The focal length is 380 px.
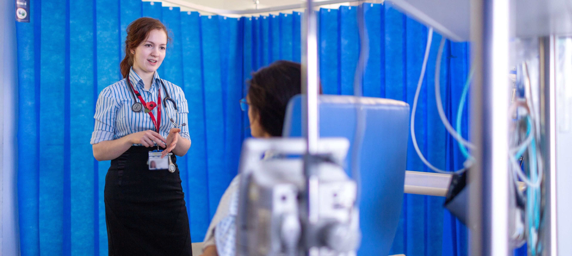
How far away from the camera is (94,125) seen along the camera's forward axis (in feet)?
7.03

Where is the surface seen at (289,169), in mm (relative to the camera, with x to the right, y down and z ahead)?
(4, 54, 487)

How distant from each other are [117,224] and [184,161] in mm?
984

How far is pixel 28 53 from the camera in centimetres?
204

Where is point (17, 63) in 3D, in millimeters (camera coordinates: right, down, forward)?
(-1437, -344, 2016)

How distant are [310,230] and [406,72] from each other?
1.98m

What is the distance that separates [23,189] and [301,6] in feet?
6.61

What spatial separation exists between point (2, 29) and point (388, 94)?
2.14 m

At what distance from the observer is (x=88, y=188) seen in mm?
2188

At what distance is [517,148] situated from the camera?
0.59 meters

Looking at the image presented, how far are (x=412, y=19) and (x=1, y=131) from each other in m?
2.33

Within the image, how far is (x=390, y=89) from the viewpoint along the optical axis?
2.28m

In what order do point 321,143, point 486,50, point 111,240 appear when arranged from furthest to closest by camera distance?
point 111,240
point 321,143
point 486,50

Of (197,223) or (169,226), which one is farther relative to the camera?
(197,223)

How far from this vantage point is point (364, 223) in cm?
81

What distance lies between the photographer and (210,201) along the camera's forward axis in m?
2.70

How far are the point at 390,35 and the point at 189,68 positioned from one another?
1.33 meters

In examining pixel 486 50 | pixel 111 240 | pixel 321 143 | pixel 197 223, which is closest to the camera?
pixel 486 50

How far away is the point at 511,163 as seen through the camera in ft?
1.88

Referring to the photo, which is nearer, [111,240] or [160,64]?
[111,240]

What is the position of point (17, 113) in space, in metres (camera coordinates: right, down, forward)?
(-1.44, -0.08, 2.02)

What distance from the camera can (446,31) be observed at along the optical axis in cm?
109

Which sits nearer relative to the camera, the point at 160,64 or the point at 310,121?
the point at 310,121
